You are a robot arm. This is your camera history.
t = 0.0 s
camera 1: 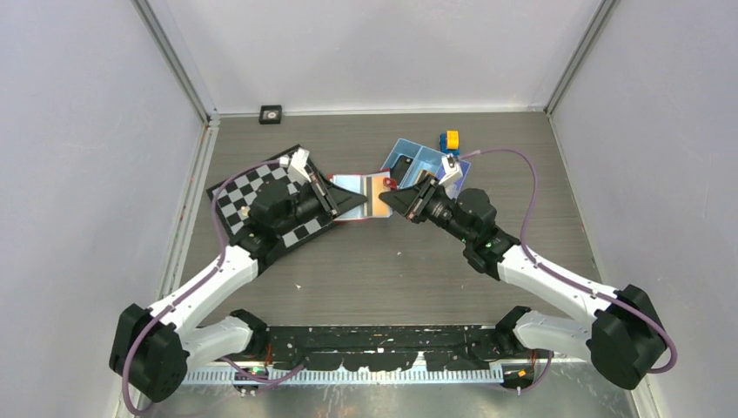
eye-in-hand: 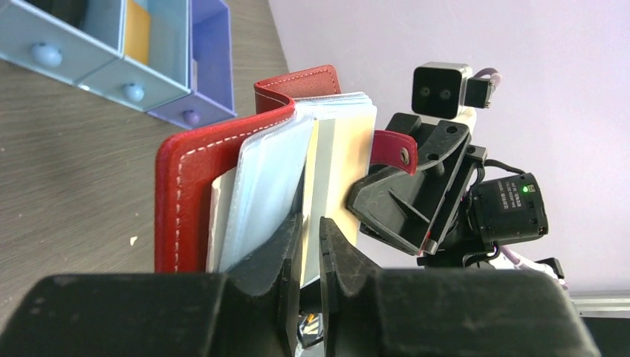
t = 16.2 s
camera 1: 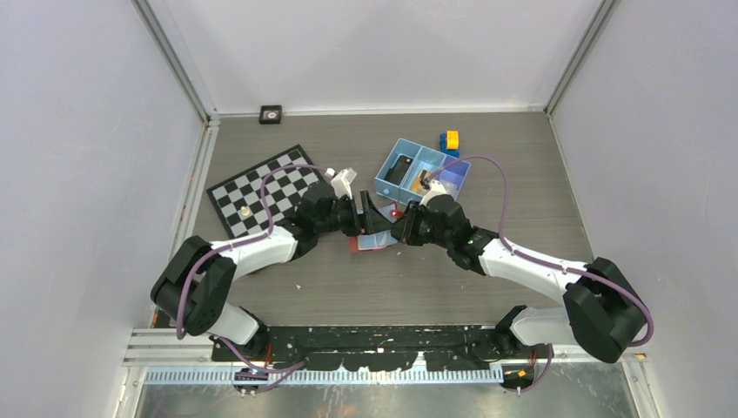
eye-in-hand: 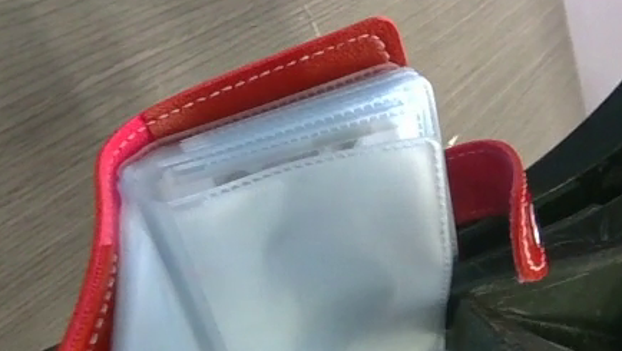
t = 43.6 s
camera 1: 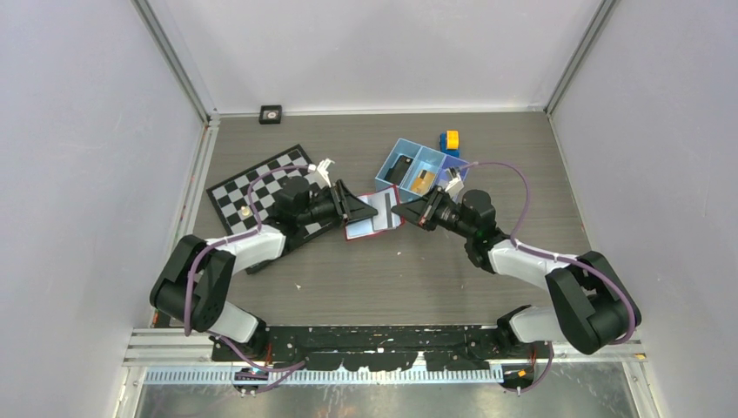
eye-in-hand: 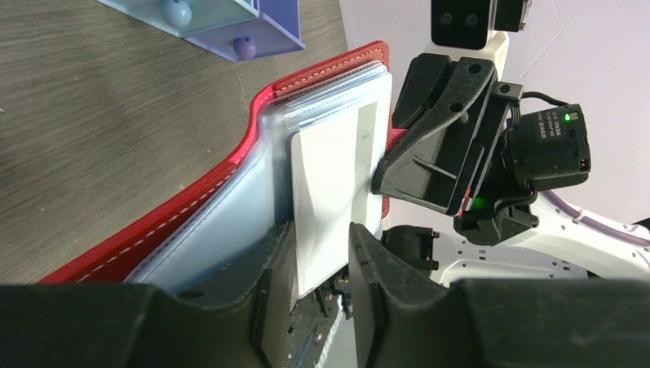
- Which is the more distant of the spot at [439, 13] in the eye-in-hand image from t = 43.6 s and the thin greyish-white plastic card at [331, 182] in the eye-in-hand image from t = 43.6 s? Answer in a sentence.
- Measured from the camera, the farther of the spot at [439, 13] in the eye-in-hand image from t = 43.6 s and the thin greyish-white plastic card at [331, 182] in the eye-in-hand image from t = 43.6 s is the spot at [439, 13] in the eye-in-hand image from t = 43.6 s.
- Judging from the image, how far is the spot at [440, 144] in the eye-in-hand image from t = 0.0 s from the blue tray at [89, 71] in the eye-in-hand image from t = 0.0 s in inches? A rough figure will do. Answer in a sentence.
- Going straight from the spot at [440, 144] in the eye-in-hand image from t = 0.0 s to the blue tray at [89, 71] in the eye-in-hand image from t = 0.0 s covers 12 in.
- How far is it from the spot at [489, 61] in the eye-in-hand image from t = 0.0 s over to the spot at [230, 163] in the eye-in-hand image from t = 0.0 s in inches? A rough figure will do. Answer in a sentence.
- Measured point to point, the spot at [489, 61] in the eye-in-hand image from t = 0.0 s and the spot at [230, 163] in the eye-in-hand image from t = 0.0 s are 28 in apart.
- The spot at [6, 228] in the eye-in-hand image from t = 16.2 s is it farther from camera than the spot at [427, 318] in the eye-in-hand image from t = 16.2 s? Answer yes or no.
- yes
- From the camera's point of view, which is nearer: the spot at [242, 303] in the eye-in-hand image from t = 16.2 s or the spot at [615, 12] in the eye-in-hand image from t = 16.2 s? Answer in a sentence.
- Comparing the spot at [242, 303] in the eye-in-hand image from t = 16.2 s with the spot at [615, 12] in the eye-in-hand image from t = 16.2 s, the nearer to the camera is the spot at [242, 303] in the eye-in-hand image from t = 16.2 s.
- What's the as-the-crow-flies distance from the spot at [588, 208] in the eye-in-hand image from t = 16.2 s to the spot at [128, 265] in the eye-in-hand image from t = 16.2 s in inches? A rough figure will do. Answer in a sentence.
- The vector from the spot at [588, 208] in the eye-in-hand image from t = 16.2 s to the spot at [128, 265] in the eye-in-hand image from t = 16.2 s has a length of 4 in.
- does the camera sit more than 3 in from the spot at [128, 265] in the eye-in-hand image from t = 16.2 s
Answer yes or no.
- yes
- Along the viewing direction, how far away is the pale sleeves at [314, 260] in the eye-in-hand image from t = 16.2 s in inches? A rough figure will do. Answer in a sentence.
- The pale sleeves at [314, 260] in the eye-in-hand image from t = 16.2 s appears at a camera distance of 5 in.
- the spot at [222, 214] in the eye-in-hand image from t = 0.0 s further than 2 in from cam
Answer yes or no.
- yes
